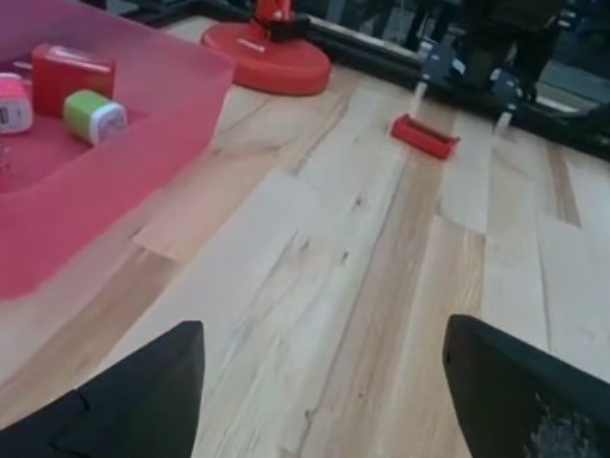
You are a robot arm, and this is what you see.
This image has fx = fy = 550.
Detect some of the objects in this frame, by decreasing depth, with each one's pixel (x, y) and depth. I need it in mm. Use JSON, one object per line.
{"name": "red plastic block", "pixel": [405, 128], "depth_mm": 554}
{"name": "red box", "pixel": [58, 72], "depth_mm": 402}

